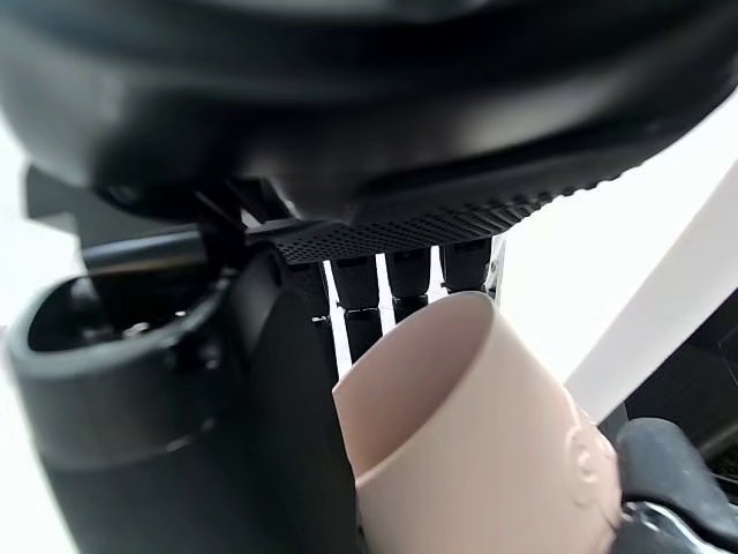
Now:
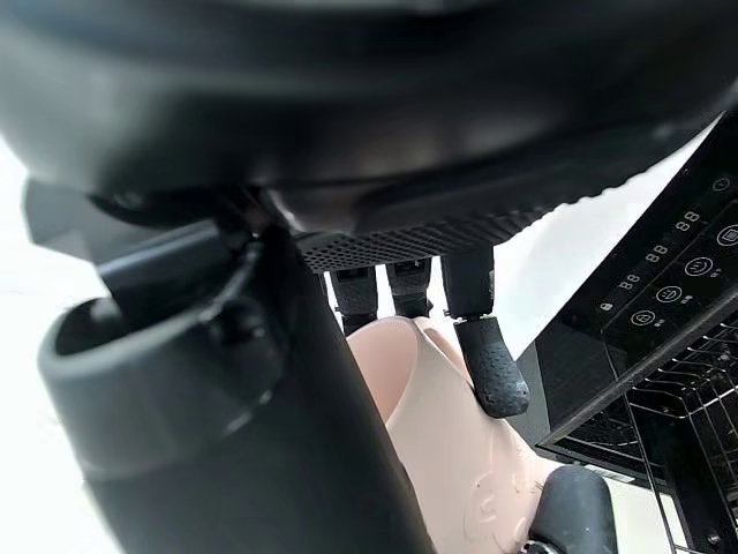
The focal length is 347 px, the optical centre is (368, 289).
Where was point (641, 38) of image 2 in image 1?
on the gripper
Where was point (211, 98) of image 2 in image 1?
on the gripper
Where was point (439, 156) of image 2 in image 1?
on the gripper
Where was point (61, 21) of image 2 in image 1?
on the gripper
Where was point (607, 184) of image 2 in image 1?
on the gripper
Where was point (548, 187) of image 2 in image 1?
on the gripper
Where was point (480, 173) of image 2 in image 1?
on the gripper
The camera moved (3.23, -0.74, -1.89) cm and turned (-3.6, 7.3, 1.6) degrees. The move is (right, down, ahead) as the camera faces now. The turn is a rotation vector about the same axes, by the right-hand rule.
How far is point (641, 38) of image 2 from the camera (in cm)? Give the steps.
Same point in image 1: it moves with the camera, so can't triangulate
Depth by eye ≈ 4.5 cm
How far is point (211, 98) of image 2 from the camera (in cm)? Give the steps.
Same point in image 1: it moves with the camera, so can't triangulate
Depth by eye ≈ 4.5 cm
